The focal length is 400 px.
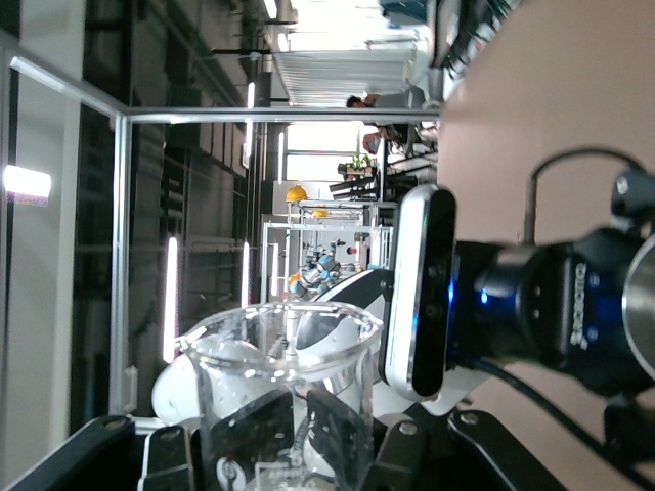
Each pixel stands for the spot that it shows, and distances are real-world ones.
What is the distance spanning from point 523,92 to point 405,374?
27.46 inches

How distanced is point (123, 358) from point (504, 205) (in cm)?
136.9

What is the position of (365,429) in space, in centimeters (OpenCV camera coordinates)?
(1.0, 5.0, 10.9)

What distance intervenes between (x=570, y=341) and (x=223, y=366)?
18.1 centimetres

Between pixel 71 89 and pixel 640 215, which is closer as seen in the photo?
pixel 640 215

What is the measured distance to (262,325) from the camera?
141mm

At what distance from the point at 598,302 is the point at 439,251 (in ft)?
0.264

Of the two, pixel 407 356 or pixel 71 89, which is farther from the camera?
pixel 71 89

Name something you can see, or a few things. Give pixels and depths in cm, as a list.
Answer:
- cup (281, 394): 9.8 cm

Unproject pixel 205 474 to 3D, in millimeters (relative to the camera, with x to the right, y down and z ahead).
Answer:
(-29, 53, 91)

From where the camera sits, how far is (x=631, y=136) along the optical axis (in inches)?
17.54

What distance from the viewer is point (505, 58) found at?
0.821 metres

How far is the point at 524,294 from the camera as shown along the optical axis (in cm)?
21.0

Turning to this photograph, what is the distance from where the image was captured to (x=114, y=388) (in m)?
1.431

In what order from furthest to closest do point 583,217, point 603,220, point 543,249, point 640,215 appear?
point 583,217, point 603,220, point 543,249, point 640,215

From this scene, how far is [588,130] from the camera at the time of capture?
0.524 m

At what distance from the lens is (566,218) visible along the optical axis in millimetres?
573

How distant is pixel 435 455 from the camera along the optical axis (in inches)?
3.93
